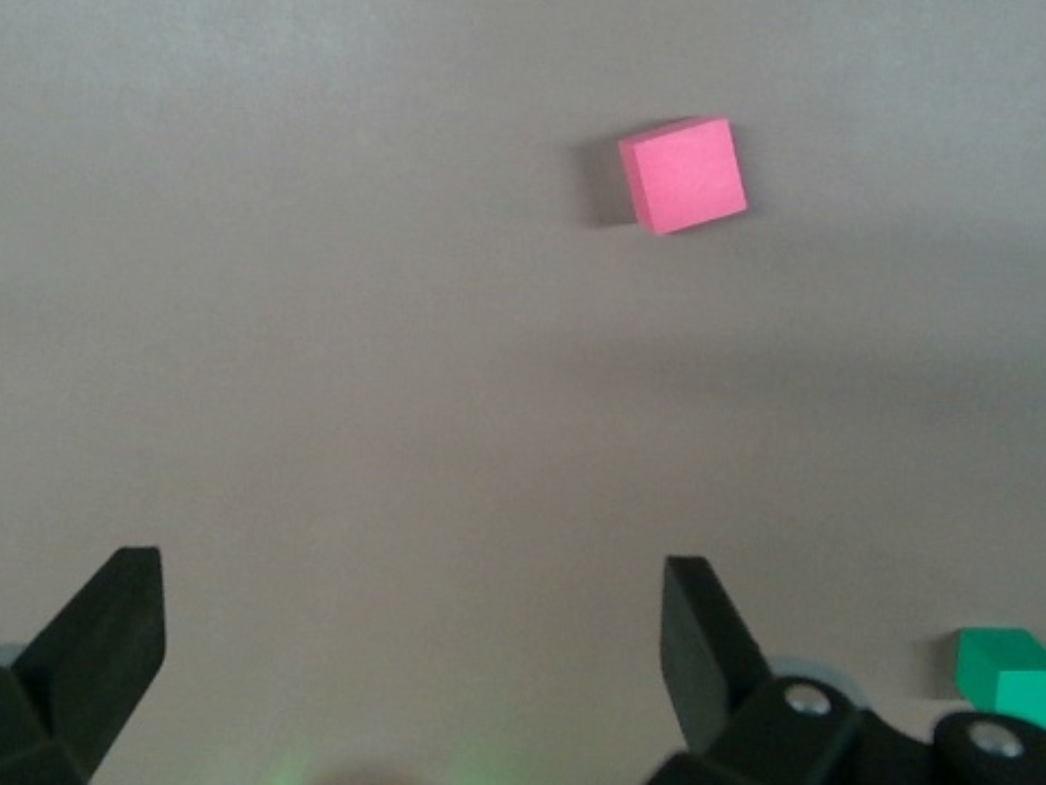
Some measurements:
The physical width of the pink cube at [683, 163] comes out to 0.066 m.
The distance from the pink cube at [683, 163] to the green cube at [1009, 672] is 0.441 m.
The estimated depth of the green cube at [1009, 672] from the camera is 0.601 m.
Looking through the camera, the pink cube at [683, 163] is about 0.524 m away.
